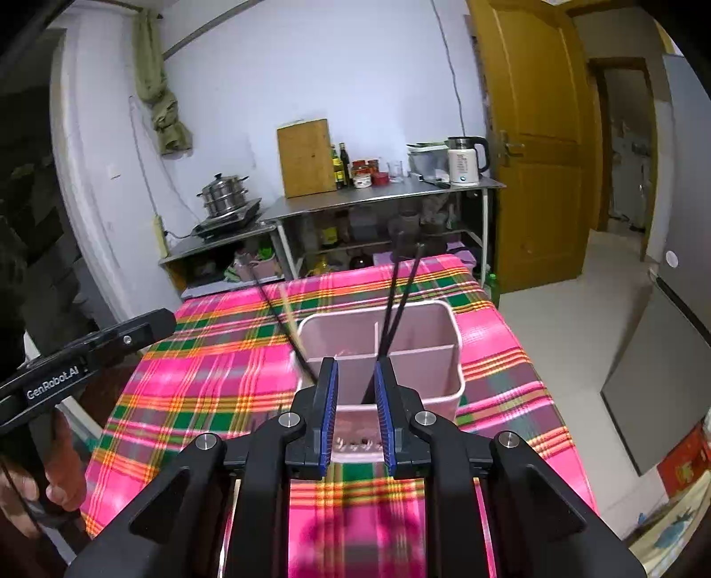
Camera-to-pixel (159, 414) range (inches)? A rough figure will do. 14 in
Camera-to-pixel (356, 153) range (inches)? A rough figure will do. 57 in
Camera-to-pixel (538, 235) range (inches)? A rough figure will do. 53 in
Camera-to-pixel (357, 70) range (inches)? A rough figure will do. 46 in
